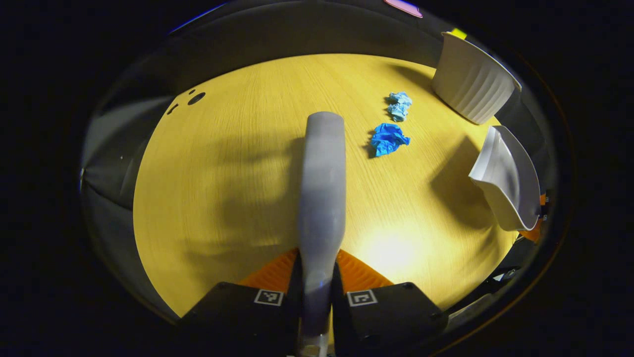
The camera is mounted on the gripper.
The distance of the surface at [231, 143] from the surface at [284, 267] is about 7 inches.
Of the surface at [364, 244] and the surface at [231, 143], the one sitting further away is the surface at [231, 143].
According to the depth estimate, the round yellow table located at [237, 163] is 7 inches from the camera.
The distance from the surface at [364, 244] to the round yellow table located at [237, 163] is 7 inches.
